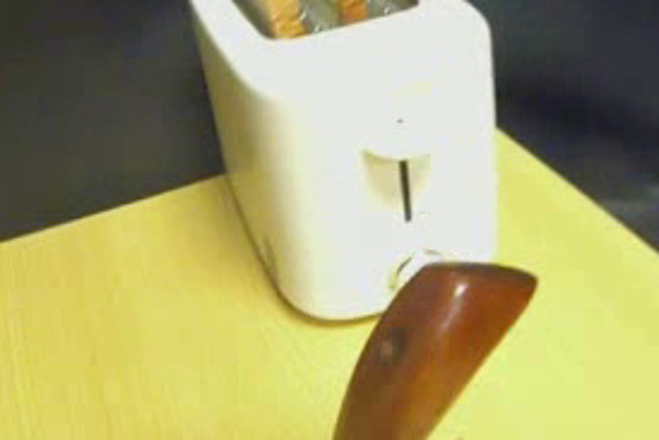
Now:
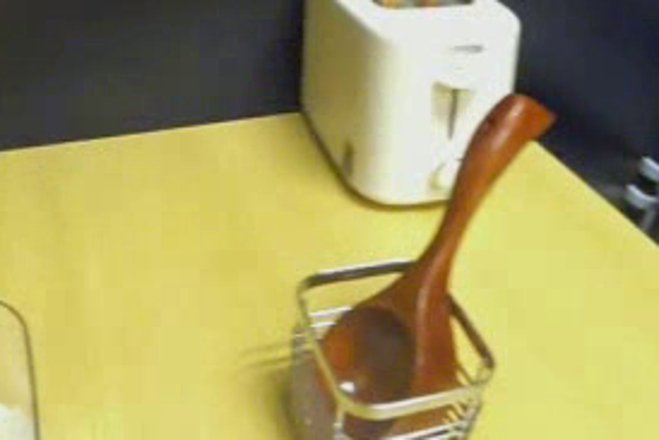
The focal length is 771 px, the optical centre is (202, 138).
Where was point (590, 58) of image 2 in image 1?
[607, 41]
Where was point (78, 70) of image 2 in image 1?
out of view
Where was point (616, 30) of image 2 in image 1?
out of view
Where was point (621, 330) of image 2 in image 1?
out of view
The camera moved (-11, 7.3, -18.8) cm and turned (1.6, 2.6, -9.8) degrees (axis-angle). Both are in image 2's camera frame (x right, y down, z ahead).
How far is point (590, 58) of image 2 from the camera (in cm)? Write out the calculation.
Match in image 1: (607, 41)
Lens distortion: too large to triangulate
Estimated depth ~ 72.8 cm
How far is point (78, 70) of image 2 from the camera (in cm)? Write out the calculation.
Match in image 1: out of view, so can't triangulate
Estimated depth ~ 65.2 cm
